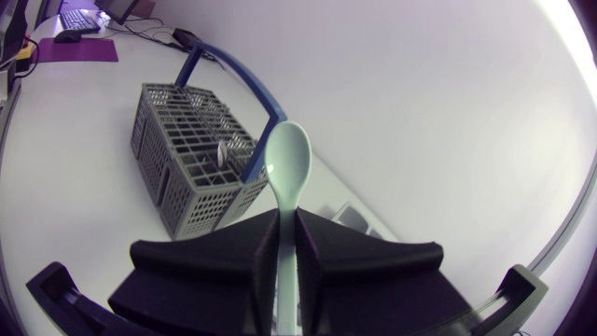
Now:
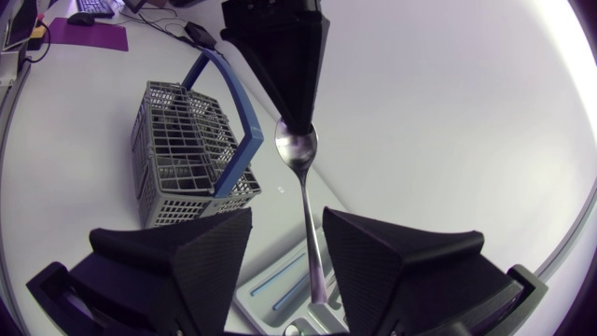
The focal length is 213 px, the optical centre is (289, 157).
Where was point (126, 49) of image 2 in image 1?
[116, 59]
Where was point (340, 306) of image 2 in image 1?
hidden
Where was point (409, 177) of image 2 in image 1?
[418, 155]
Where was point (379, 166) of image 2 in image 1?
[386, 147]
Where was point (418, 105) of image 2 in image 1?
[417, 82]
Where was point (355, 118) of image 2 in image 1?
[356, 101]
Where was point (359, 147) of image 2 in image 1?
[364, 131]
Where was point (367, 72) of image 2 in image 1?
[362, 54]
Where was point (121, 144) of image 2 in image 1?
[121, 151]
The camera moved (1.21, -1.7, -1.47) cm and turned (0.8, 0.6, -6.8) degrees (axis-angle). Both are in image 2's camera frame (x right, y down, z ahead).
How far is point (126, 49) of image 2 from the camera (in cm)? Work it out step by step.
Same point in image 1: (116, 59)
Lens distortion: too large to triangulate
Depth ≈ 46.4 cm
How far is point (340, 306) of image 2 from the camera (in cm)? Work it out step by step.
Same point in image 1: hidden, so can't triangulate
Depth ≈ 31.3 cm
